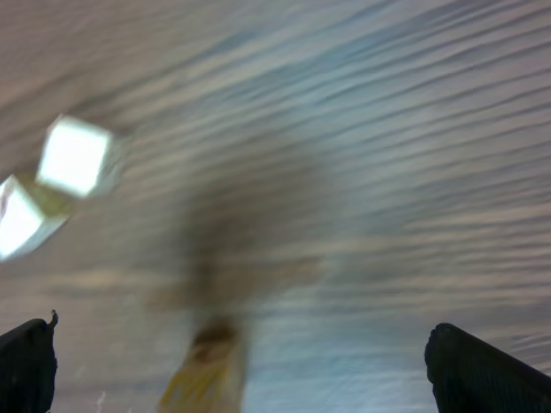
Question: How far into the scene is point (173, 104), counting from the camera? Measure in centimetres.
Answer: Around 20.7cm.

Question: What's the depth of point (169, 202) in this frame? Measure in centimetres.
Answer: Around 21.5cm.

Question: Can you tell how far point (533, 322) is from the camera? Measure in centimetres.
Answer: Around 21.6cm.

